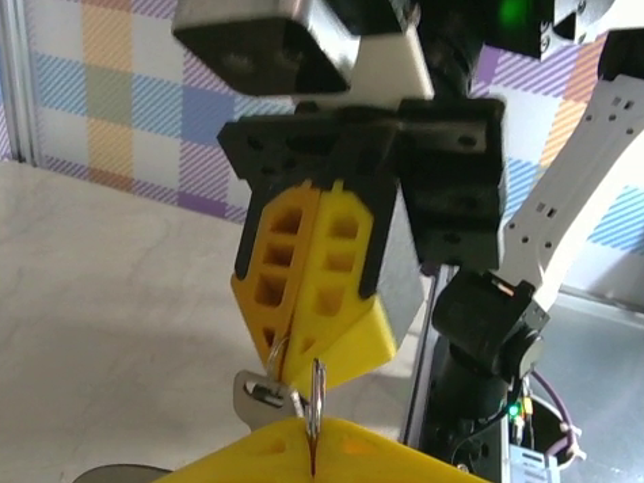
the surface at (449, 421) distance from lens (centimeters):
48
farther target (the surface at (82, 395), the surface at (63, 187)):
surface at (63, 187)
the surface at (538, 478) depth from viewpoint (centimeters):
46
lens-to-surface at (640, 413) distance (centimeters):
55
